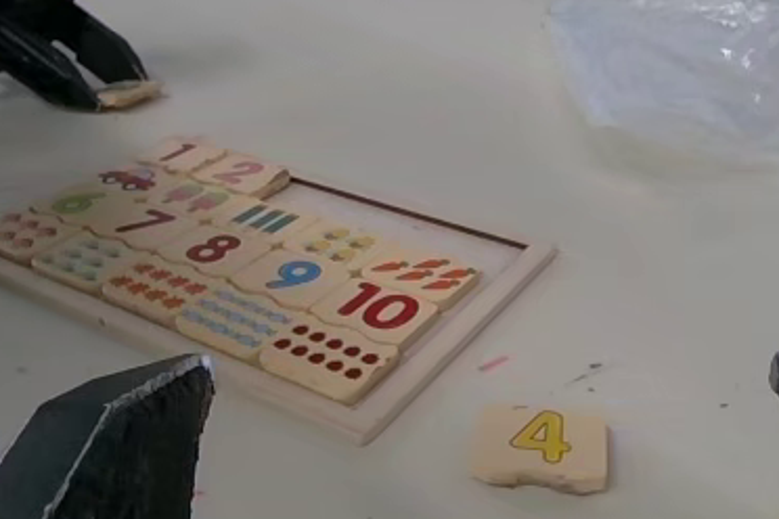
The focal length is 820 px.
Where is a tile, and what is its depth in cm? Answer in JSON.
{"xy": [526, 446], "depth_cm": 21.6}
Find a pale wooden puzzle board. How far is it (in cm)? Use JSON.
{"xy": [507, 260], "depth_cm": 30.5}
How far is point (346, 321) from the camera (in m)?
0.264
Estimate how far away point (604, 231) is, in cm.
32.5
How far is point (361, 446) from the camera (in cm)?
22.3
